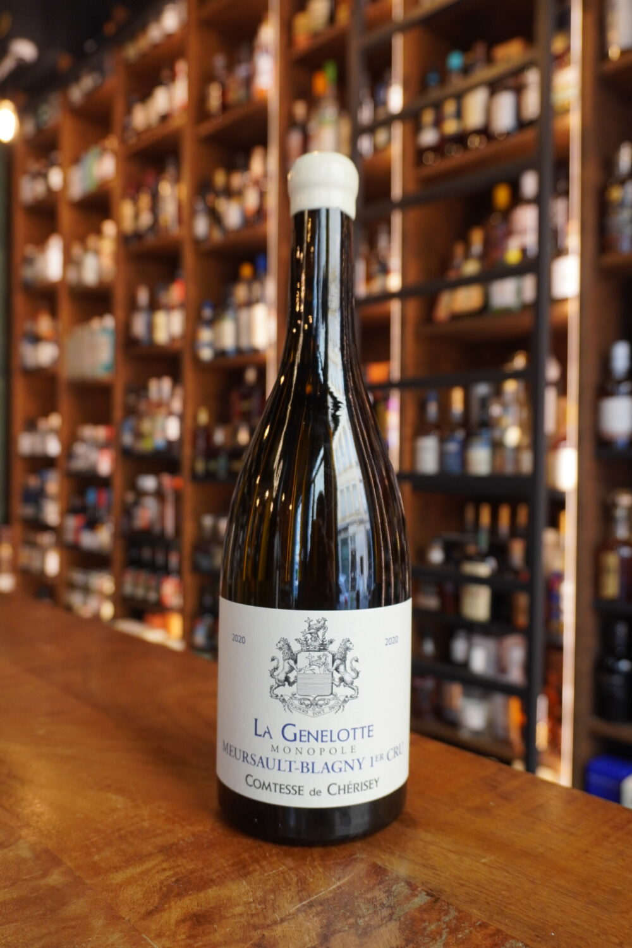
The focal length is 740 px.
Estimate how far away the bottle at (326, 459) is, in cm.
33.1
